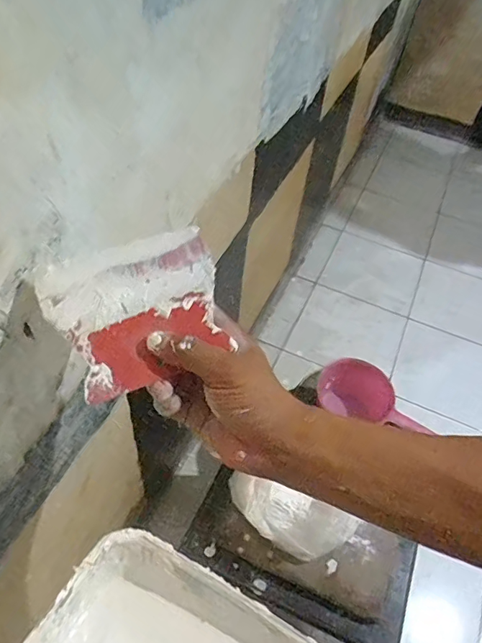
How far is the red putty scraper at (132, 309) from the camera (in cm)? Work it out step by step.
Edge pixels: (43, 316), (214, 265)
Real span ≈ 12.7 cm
Apparent span = sqrt((214 - 43)^2 + (316 - 265)^2) = 178 px
Focal length ≈ 470 px
Distance from the camera = focal length * real span / apparent span = 470 * 12.7 / 178 = 33.5 cm
